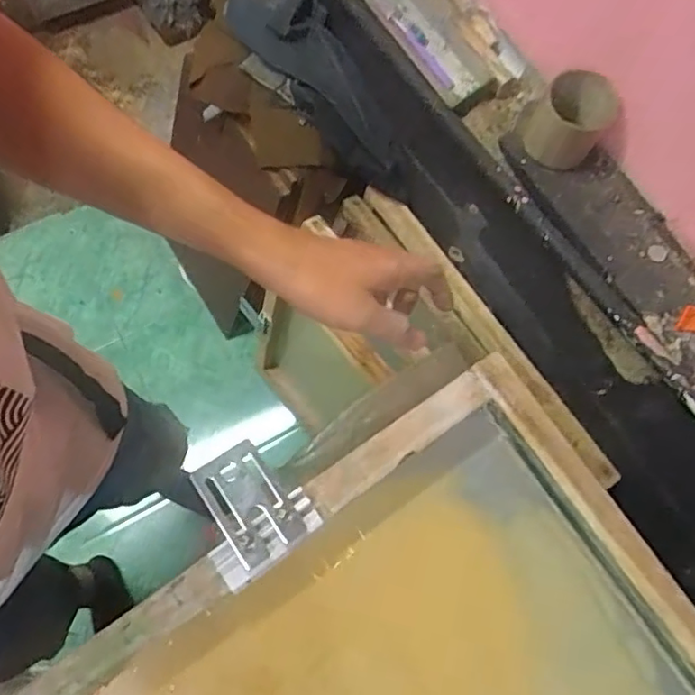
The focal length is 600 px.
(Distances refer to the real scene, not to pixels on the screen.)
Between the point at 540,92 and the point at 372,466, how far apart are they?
2.135ft

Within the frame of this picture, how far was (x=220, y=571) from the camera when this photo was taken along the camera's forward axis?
42.6 cm

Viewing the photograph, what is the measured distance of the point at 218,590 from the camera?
1.391 ft

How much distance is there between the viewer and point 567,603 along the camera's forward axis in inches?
18.63

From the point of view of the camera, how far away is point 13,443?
0.37 metres

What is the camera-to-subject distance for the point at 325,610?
46.0 cm

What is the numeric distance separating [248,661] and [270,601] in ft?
0.14

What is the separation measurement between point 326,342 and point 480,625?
93.0 cm

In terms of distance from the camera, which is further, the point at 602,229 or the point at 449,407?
the point at 602,229

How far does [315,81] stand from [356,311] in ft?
2.50

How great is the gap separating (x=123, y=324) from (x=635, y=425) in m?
1.19

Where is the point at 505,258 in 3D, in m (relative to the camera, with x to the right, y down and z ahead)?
(0.256, -0.145, 0.985)

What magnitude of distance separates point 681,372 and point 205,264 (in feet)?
3.81

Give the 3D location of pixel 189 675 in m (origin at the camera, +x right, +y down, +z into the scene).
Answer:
(-0.116, 0.241, 0.441)

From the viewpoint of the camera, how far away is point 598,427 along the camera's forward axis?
90.8 cm

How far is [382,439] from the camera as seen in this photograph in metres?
0.47

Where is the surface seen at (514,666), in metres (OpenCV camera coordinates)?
(0.127, 0.243, 0.465)

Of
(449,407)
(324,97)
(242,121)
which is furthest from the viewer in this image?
(242,121)

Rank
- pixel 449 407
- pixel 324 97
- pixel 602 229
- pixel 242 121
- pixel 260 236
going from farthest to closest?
pixel 242 121
pixel 324 97
pixel 602 229
pixel 449 407
pixel 260 236

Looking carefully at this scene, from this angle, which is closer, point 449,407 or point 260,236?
point 260,236

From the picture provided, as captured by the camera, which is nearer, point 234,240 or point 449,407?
point 234,240

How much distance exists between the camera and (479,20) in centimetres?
87.6

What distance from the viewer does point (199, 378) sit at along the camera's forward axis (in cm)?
148.0
